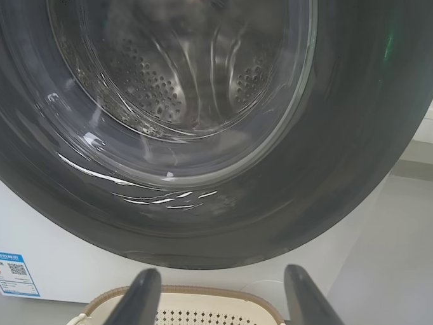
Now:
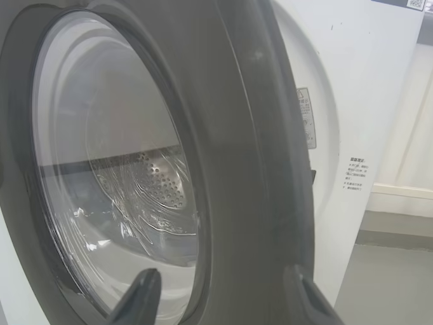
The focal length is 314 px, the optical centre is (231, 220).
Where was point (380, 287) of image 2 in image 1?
[394, 219]
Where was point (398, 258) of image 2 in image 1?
[415, 189]
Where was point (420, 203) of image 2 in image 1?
out of view
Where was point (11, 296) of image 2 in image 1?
out of view
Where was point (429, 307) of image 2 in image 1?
out of view
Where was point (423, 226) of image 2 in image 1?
out of view
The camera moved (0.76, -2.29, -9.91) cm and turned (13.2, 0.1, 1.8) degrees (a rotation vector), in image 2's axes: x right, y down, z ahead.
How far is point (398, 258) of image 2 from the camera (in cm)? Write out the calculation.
Same point in image 1: (415, 189)
Lens distortion: small
Corrected for the turn = (415, 189) rotated by (-13.2, -0.1, -1.8) degrees = (415, 256)
Shift in x = 415 − 398 = 17 px
Pixels from centre = 415 − 231 = 184 px
Depth = (focal length × move right − pixels from centre × move ahead) ÷ shift = (314 × 0.76 − 184 × (-9.91)) ÷ 17 = (238.64 − (-1823.44)) ÷ 17 = 2062.08 ÷ 17 = 121.3 cm
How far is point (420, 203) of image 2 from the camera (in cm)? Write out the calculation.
Same point in image 1: out of view, so can't triangulate
Depth ≈ 145.4 cm
